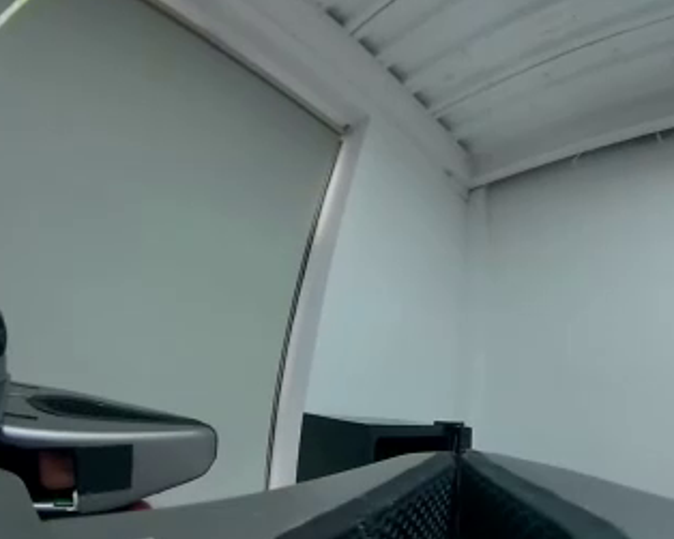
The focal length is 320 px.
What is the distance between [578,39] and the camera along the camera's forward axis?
1288 mm

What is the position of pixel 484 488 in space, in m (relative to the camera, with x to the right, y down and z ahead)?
(0.037, 0.062, 0.072)

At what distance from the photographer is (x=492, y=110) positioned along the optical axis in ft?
6.361

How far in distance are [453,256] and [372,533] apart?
7.365ft

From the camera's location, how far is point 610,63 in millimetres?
1294

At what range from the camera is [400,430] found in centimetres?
88.4

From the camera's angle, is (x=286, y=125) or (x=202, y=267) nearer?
(x=202, y=267)

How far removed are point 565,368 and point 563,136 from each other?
1.558 metres

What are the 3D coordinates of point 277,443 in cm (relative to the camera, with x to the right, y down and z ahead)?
(-30.7, 78.3, 144.1)

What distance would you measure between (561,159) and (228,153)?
6.941ft

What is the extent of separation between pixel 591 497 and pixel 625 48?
2327 millimetres

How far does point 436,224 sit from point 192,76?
1637 mm

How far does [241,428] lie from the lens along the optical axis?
54.46 inches

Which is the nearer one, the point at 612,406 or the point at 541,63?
the point at 612,406

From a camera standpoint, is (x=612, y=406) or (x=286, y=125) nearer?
(x=612, y=406)

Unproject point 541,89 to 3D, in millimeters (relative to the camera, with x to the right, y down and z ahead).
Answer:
(1216, -1206, 1651)

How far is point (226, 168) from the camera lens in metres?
1.564

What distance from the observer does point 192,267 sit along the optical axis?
1421mm

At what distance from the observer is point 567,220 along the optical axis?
5.616 ft

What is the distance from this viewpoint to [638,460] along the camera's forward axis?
950 millimetres

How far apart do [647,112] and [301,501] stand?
2437 mm
